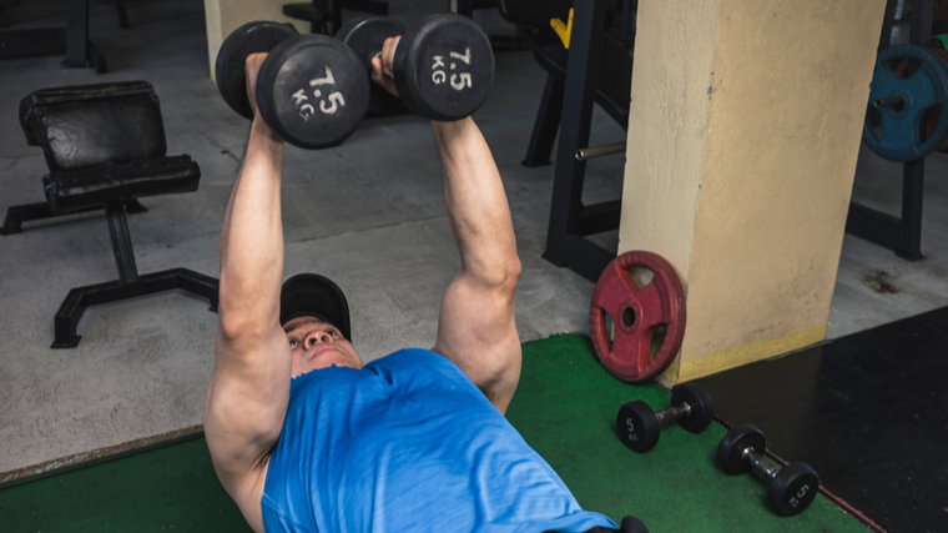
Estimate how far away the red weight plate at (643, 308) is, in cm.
208.4
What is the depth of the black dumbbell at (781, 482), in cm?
165.5
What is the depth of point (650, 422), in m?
1.858
